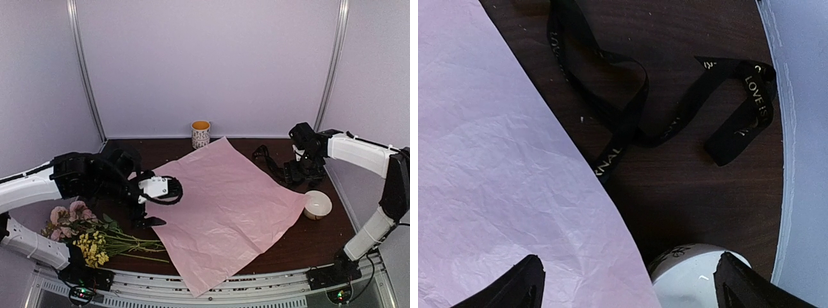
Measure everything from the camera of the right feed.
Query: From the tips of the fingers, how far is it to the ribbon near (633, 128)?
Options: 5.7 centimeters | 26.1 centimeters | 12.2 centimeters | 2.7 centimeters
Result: 12.2 centimeters
